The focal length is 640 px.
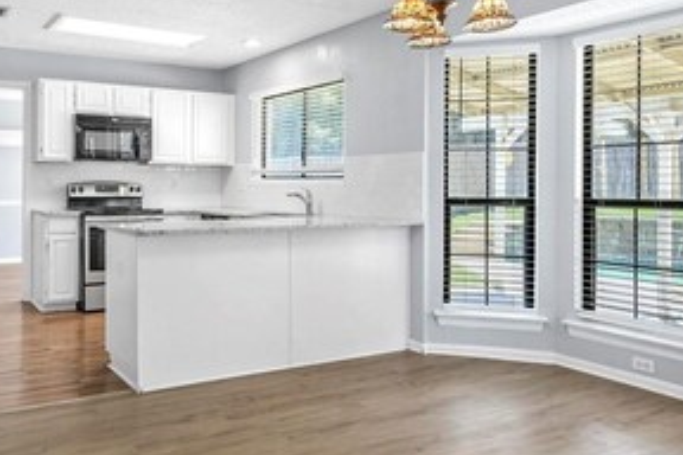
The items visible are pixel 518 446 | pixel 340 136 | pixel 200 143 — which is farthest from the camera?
pixel 200 143

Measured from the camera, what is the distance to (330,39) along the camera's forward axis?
5554 millimetres

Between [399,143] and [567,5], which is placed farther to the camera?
[399,143]

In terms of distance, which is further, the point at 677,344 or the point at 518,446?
the point at 677,344

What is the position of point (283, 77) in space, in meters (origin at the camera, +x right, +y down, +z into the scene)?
(-0.60, -1.48, 6.16)

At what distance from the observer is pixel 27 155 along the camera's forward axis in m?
5.81

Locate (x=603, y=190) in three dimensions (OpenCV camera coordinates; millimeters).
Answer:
(1622, -257, 4461)

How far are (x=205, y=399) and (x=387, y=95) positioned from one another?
2.67m

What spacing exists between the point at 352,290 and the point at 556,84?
195 centimetres

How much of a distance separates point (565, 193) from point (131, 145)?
395 cm

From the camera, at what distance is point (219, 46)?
5919 millimetres

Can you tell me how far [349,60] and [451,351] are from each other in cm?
243

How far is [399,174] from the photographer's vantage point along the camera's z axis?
492 centimetres

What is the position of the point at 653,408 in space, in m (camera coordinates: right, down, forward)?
(1.62, 0.95, 3.87)

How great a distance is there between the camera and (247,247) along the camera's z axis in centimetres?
404

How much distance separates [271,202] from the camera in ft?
21.1

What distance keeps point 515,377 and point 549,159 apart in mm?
1457

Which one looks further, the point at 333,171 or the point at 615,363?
the point at 333,171

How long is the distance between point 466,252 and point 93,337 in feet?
9.36

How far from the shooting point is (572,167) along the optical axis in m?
4.55

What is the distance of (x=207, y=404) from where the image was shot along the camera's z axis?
350 cm

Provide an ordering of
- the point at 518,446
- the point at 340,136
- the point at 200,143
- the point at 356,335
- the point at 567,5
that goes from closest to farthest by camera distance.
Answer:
the point at 518,446, the point at 567,5, the point at 356,335, the point at 340,136, the point at 200,143

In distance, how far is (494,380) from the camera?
13.8ft
